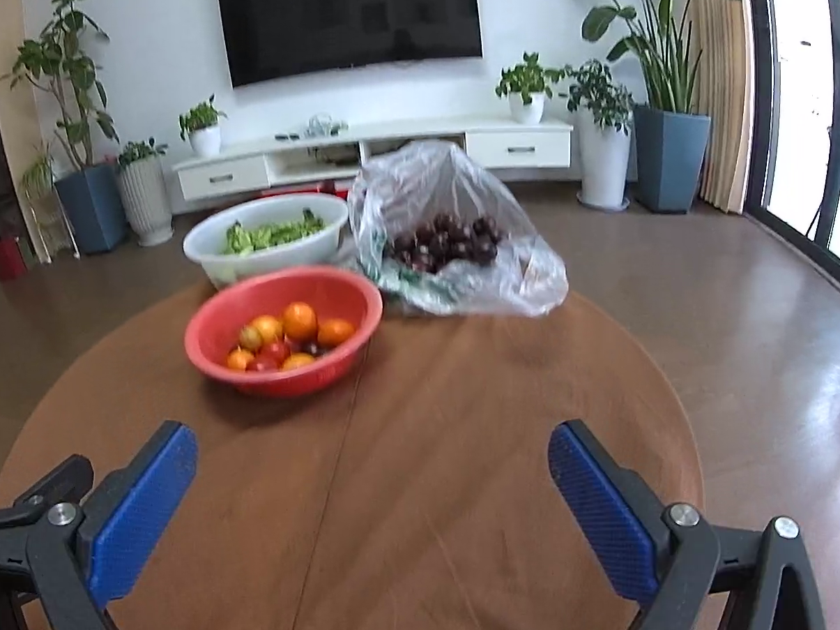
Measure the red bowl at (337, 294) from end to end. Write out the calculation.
True size ≈ 18.3 cm
Edge pixels: (190, 360), (382, 307)
Size in the image = √((382 - 190)² + (360 - 307)²) = 199 px
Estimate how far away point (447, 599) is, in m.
0.208
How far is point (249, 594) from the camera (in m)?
0.219
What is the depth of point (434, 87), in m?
2.044
